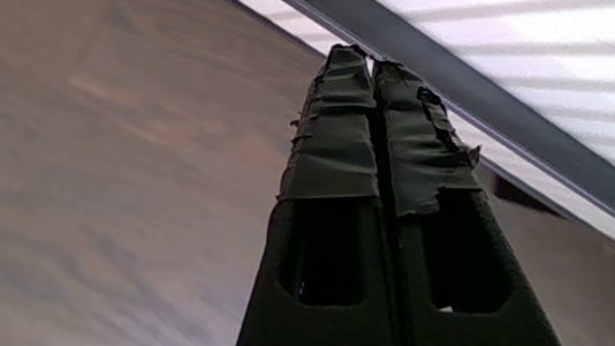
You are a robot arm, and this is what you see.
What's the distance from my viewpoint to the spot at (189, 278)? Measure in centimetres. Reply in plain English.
The depth of the spot at (189, 278) is 52.1 cm.
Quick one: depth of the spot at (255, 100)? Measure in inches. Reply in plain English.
Looking through the camera, the spot at (255, 100) is about 20.3 in away.
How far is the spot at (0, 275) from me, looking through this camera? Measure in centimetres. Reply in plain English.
The camera sees the spot at (0, 275) at a depth of 47.3 cm.
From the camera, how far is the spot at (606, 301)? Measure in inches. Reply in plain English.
From the viewpoint of this photo, the spot at (606, 301) is 26.1 in away.
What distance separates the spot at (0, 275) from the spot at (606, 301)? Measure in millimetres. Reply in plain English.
The spot at (0, 275) and the spot at (606, 301) sit about 503 mm from each other.
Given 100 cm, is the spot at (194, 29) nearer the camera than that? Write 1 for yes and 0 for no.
1
